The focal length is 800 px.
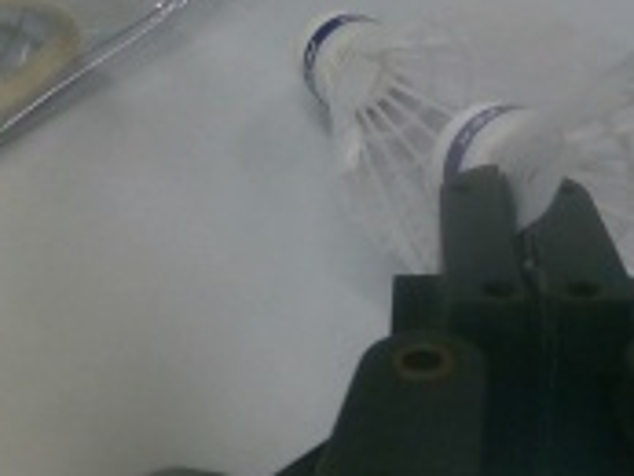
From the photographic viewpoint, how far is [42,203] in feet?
0.813

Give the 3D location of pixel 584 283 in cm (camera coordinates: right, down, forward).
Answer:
(2.8, 0.5, 7.9)

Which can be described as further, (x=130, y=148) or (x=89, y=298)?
(x=130, y=148)

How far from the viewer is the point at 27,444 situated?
0.208 metres

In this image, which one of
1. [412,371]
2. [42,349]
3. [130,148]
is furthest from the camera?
[130,148]

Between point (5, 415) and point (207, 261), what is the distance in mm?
62

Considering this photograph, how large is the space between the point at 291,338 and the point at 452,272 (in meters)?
0.114

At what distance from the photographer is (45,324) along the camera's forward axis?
0.737 feet

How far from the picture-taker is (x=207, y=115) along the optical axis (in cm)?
24.1

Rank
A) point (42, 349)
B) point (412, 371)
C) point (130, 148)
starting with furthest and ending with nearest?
point (130, 148) > point (42, 349) > point (412, 371)

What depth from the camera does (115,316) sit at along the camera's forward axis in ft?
0.713

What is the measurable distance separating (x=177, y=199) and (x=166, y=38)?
6.6 centimetres

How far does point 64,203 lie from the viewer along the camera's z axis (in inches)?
9.62

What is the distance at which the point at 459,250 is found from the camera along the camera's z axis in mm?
89

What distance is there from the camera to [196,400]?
0.643ft

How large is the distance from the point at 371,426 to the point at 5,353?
181 mm

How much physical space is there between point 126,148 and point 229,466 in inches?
4.14

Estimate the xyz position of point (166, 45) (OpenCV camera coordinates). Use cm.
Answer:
(-4.7, -6.2, 26.3)

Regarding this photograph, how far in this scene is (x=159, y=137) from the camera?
0.243 m

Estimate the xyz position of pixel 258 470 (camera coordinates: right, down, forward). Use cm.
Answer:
(-1.2, 5.1, 18.2)

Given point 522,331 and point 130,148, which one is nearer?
point 522,331
